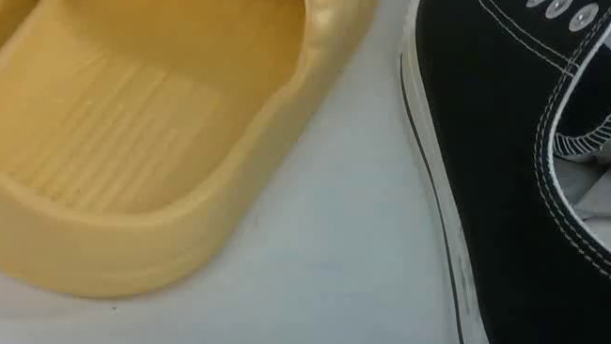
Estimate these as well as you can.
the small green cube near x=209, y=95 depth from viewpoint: not found
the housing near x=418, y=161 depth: not in frame
sneakers visible: yes
